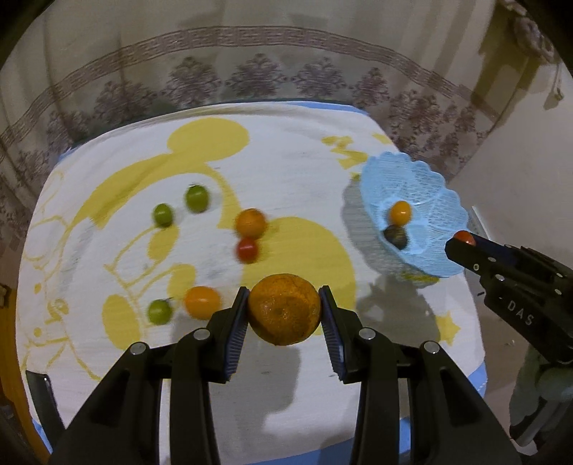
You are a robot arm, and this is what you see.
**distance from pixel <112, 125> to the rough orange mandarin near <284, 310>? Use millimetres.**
approx 600 millimetres

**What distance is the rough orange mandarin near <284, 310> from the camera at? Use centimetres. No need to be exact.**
Close to 10 centimetres.

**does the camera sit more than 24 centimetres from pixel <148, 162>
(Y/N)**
Y

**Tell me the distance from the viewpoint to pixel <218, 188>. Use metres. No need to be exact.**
Its depth is about 0.31 metres.

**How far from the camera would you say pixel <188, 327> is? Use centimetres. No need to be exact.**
22 centimetres or so.

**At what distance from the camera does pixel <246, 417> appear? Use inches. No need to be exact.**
It's about 7 inches away.

